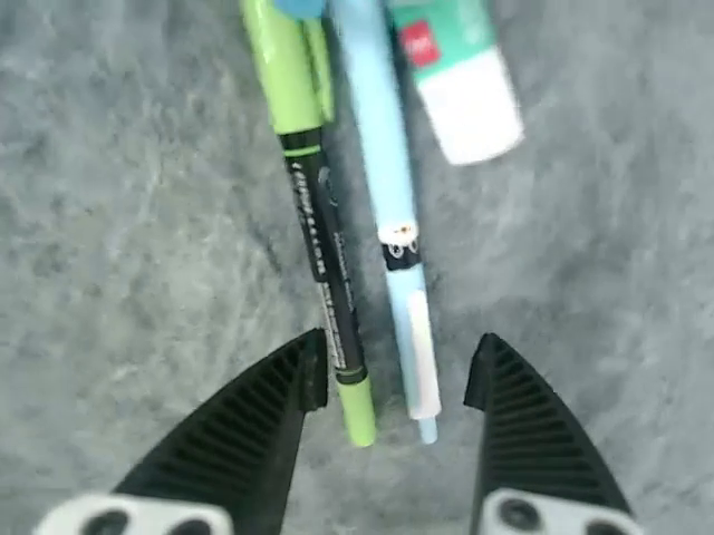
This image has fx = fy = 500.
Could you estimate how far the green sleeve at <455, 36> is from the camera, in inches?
Approximately 4.3 in.
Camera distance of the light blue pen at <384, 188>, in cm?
13.0 cm, roughly.
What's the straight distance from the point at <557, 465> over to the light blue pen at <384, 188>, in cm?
It's about 7.5 cm.
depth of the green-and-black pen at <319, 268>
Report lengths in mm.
Around 130 mm.
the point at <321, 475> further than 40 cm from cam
No.
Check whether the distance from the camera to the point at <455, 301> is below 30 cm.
Yes.
